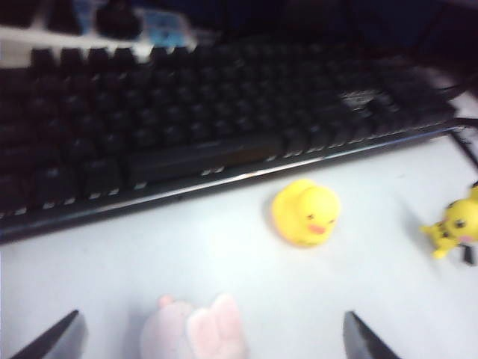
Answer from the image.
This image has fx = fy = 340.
Determine whether the figurine at (306, 207) is narrower than 3 inches. Write 1 for yes and 0 for no. 1
How far away from the viewer does the figurine at (306, 207) sit? (in inches) A rough figure will do. 9 inches.
